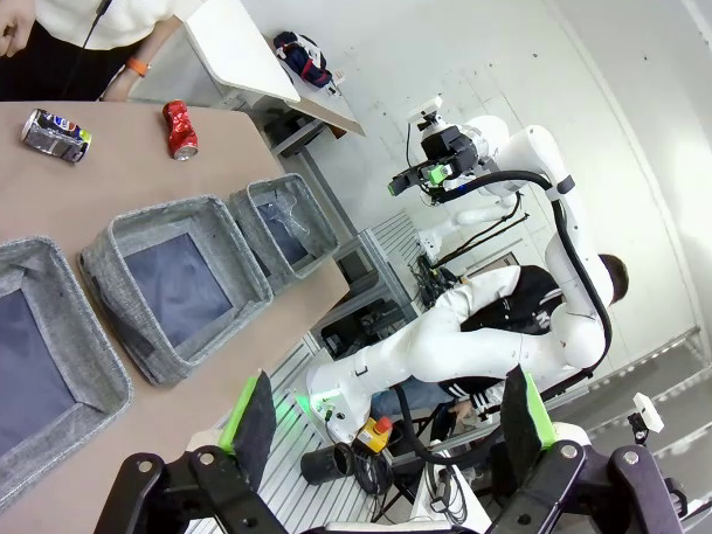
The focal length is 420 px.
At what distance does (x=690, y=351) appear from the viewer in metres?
2.87

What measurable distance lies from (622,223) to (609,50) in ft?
4.56

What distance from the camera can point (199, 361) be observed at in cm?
51.8

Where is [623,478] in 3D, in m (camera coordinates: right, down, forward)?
(0.063, 0.050, 0.077)

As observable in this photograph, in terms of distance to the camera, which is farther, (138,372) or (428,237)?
(428,237)

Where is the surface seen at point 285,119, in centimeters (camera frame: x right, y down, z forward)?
(-59.5, -124.4, 341.7)

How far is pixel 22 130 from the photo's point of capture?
47.8 cm

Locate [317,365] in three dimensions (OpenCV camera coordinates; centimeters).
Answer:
(-10.2, 26.0, 110.2)

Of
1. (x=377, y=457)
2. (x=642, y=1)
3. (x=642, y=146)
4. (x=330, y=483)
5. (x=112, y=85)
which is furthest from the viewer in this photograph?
(x=642, y=146)

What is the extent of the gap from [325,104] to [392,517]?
2.23m

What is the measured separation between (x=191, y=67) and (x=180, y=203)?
49.51 inches

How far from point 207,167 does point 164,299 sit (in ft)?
1.24

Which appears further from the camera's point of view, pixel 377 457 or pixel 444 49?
pixel 444 49

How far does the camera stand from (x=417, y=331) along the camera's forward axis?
940 mm

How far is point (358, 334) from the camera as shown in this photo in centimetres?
251.6

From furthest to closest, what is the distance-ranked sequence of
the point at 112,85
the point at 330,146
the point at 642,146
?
the point at 330,146, the point at 642,146, the point at 112,85

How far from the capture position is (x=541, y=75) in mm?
2870

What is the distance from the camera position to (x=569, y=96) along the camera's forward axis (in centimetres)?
284.1

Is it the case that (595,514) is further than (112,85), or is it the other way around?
(112,85)

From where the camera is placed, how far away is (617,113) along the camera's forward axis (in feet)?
8.92

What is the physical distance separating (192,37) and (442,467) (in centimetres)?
153.8

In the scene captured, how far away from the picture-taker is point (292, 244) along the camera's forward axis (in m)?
1.03

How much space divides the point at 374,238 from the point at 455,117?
1741 millimetres
